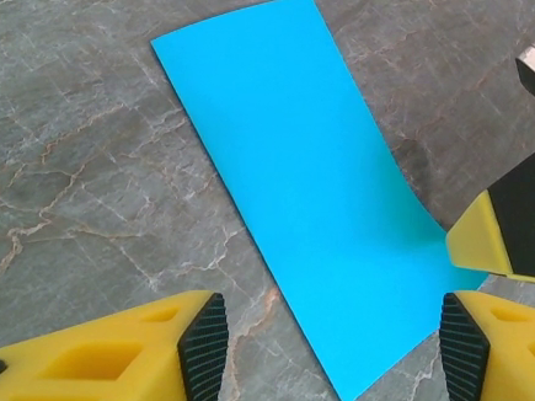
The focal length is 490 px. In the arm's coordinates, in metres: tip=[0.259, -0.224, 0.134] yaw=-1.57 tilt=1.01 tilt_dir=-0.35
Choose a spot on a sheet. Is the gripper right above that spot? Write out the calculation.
Sheet: at (290, 170)
Where the gripper would land: (188, 345)
Error right in the picture ≈ 0.040 m
Error up in the picture ≈ 0.082 m
Picture right, in the arm's axes = (cos(yaw), sin(yaw)) = (cos(-1.57), sin(-1.57)) = (0.001, -1.000)
Picture up, in the arm's axes = (-sin(yaw), cos(yaw)) = (1.000, 0.001)
Move = error right × picture right + error up × picture up = 0.040 × (0.001, -1.000) + 0.082 × (1.000, 0.001) = (0.082, -0.040) m
Target = tip + move = (0.259, -0.224) + (0.082, -0.040) = (0.341, -0.264) m
Length of the move = √(0.082² + (-0.040)²) = 0.091 m
Lined up (within 0.02 m)? 0.091 ≥ 0.02, so no
